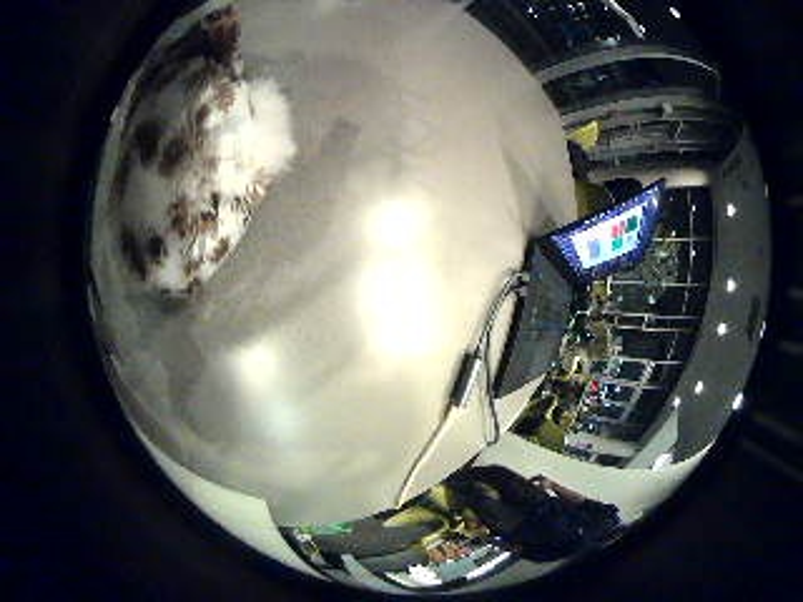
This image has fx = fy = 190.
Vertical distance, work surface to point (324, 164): 0.0 inches
